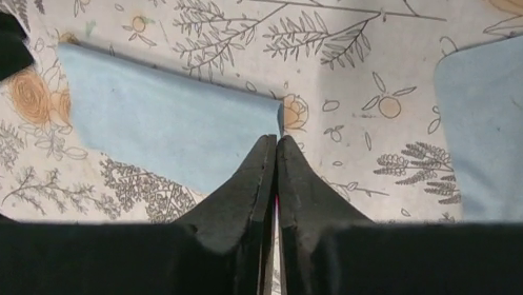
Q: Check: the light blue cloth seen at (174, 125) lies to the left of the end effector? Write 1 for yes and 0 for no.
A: 1
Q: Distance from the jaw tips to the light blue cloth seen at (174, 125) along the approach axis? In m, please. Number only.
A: 0.057
